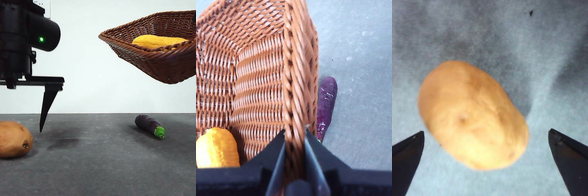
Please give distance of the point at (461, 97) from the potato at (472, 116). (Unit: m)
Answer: Roughly 0.013 meters.
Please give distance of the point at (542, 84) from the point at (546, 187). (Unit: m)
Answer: Roughly 0.122 meters.
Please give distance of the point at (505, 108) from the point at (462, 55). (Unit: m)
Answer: Roughly 0.062 meters.
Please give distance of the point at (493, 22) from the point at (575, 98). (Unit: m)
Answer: Roughly 0.100 meters.
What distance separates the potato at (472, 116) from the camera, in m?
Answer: Roughly 0.113 meters.
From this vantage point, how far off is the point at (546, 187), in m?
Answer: Roughly 0.208 meters.
